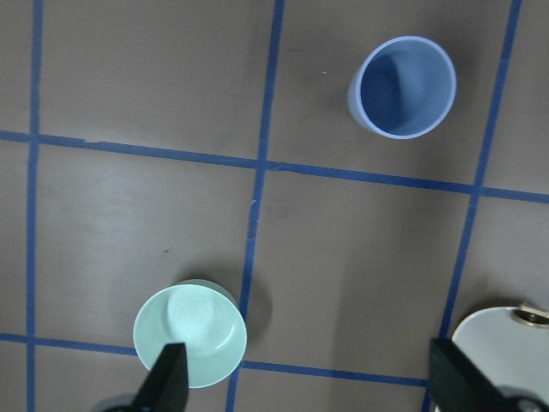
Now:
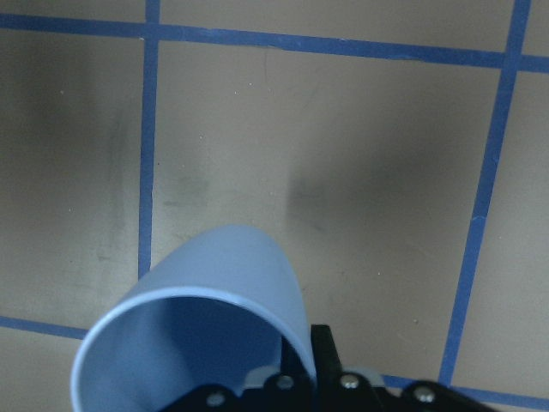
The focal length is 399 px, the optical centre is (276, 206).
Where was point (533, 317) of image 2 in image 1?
[536, 132]
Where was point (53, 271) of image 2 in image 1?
[194, 106]
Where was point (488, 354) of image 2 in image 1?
[507, 161]
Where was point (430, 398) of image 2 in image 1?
on the gripper
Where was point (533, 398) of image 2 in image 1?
[536, 194]
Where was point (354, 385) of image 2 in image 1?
on the gripper
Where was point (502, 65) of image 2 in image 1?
out of view
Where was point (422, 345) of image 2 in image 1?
[464, 155]
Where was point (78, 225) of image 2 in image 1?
[218, 68]
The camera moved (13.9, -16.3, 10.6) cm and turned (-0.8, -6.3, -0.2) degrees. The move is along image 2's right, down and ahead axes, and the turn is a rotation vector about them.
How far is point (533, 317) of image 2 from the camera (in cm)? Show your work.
In image 1: (536, 132)
Lens distortion: small
Without the rotation = (536, 132) rotated by (0.8, 6.3, 0.2) degrees = (605, 121)
Disparity in y = 121 - 317 = -196 px
Pixels from centre = 121 - 206 = -85 px
Depth = (focal length * move down - pixels from centre * move ahead) / disparity = (399 * (-16.3) - (-85) * 10.6) / (-196) = (-6503.7 - (-901)) / (-196) = -5602.7 / (-196) = 28.6 cm
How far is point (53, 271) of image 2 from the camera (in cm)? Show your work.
In image 1: (194, 106)
Lens distortion: small
Without the rotation = (194, 106) rotated by (0.8, 6.3, 0.2) degrees = (239, 102)
Disparity in x = 239 - 53 = 186 px
Pixels from centre = 239 - 276 = -37 px
Depth = (focal length * move right - pixels from centre * move ahead) / disparity = (399 * 13.9 - (-37) * 10.6) / 186 = (5546.1 - (-392.2)) / 186 = 5938.3 / 186 = 31.9 cm
